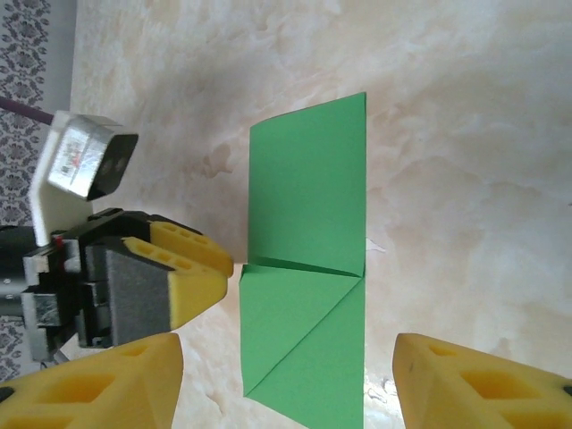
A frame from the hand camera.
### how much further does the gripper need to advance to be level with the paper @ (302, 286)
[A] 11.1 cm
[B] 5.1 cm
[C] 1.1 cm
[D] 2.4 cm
[A] 11.1 cm

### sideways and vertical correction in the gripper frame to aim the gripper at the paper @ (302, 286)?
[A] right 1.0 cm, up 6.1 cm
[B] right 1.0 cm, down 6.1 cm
[B] right 1.0 cm, down 6.1 cm

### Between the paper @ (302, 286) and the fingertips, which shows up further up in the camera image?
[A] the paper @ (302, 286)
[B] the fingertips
[A] the paper @ (302, 286)

